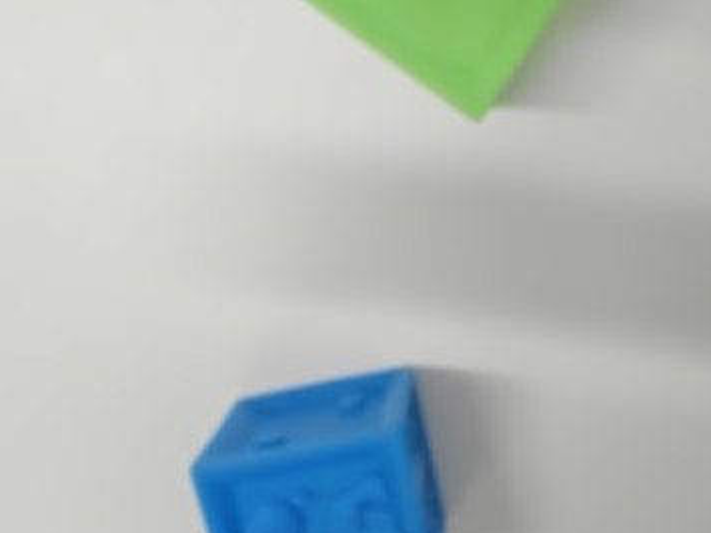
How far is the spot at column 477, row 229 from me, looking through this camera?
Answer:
The spot at column 477, row 229 sits about 287 mm away.
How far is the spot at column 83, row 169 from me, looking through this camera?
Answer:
The spot at column 83, row 169 sits about 296 mm away.
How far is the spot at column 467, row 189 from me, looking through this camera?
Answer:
The spot at column 467, row 189 sits about 285 mm away.
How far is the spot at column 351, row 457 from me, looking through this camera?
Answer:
The spot at column 351, row 457 sits about 250 mm away.
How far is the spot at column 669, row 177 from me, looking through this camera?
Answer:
The spot at column 669, row 177 sits about 278 mm away.
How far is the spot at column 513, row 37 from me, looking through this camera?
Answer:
The spot at column 513, row 37 sits about 228 mm away.
